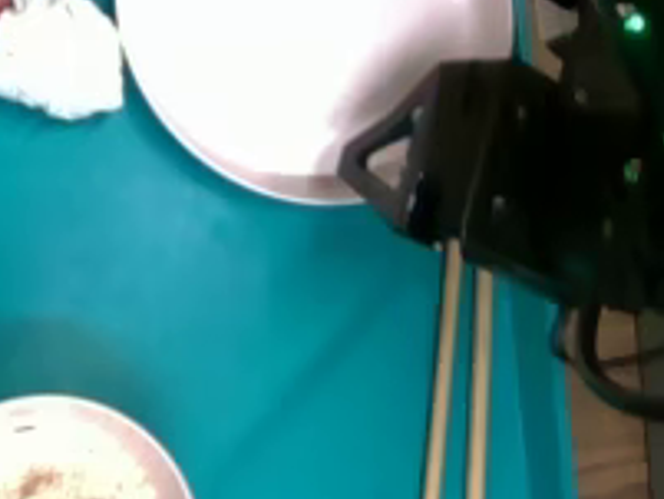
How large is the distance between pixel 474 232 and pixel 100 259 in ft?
0.587

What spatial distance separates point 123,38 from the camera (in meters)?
0.454

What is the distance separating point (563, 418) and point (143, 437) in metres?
0.198

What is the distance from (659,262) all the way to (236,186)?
20.2cm

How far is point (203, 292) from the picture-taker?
1.567 feet

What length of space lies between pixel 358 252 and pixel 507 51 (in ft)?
0.385

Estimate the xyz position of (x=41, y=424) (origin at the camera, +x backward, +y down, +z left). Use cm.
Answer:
(-42.3, 7.0, 11.7)

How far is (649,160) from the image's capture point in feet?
1.109

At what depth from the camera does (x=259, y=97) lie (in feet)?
1.596

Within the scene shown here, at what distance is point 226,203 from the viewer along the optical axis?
1.587 ft

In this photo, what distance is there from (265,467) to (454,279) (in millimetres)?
116

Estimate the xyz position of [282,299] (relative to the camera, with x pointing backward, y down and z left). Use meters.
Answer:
(-0.488, 0.022, 0.024)

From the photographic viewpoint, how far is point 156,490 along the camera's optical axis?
17.00 inches

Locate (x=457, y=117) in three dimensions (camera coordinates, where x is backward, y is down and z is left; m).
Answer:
(-0.378, -0.046, -0.042)

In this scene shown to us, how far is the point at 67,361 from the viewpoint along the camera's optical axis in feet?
1.500

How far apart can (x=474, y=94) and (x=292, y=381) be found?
171 millimetres

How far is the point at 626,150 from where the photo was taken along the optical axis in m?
0.347

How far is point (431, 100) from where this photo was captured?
39.7 cm
